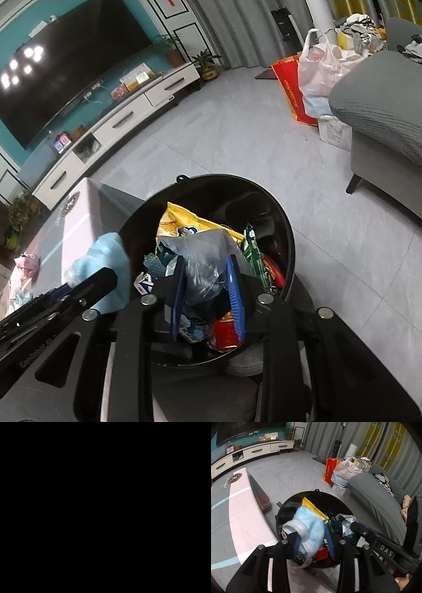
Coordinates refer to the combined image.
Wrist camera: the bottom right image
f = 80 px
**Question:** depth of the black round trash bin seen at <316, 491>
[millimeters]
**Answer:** About 252 mm from the camera.

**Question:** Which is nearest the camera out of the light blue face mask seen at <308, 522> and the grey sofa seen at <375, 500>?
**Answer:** Going with the light blue face mask.

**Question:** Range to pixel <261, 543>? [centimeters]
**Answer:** Looks like 13 cm.

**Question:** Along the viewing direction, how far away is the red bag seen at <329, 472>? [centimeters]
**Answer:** It's roughly 98 cm from the lens.

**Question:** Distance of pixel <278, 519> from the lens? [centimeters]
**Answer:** Around 17 cm.

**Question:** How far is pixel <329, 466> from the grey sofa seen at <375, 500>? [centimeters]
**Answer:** I'd say 72 cm.

